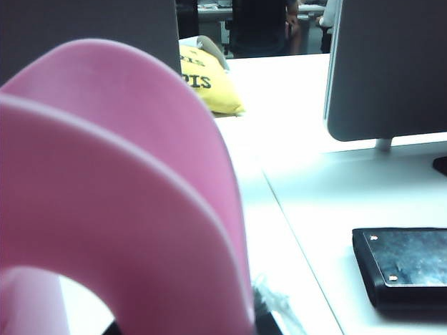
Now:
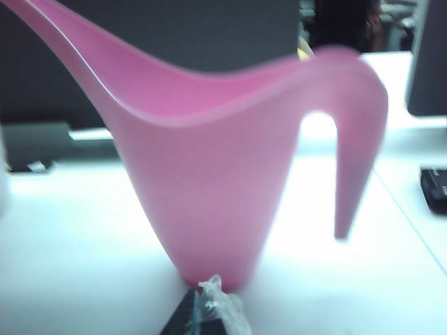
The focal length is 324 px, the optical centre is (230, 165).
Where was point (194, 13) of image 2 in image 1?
[11, 6]
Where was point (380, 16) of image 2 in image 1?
[298, 15]
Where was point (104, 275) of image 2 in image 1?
out of view
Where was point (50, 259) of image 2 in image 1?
out of view
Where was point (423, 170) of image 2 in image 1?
[355, 230]
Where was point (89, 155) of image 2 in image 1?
out of view
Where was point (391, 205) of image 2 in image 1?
[316, 299]
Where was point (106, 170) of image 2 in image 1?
out of view
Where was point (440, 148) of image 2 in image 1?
[370, 181]
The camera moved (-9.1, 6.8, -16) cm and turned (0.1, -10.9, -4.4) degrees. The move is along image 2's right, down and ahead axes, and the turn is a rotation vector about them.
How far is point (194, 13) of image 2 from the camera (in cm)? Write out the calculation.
In image 1: (11, 6)
Lens distortion: small
With the camera's turn undone = (11, 6) rotated by (-0.1, 10.9, 4.4) degrees = (103, 9)
Shift in x = 103 - 194 = -91 px
Pixels from centre = 103 - 230 = -127 px
Depth = (focal length · move right - pixels from centre · move ahead) / shift = (324 · (-9.1) - (-127) · (-16)) / (-91) = (-2948.4 - 2032) / (-91) = -4980.4 / (-91) = 54.7 cm
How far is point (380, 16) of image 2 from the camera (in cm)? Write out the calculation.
In image 1: (298, 15)
Lens distortion: small
With the camera's turn undone = (298, 15) rotated by (-0.1, 10.9, 4.4) degrees = (378, 14)
Shift in x = 378 - 380 = -2 px, too small to triangulate
Estimated depth ≈ 310.9 cm
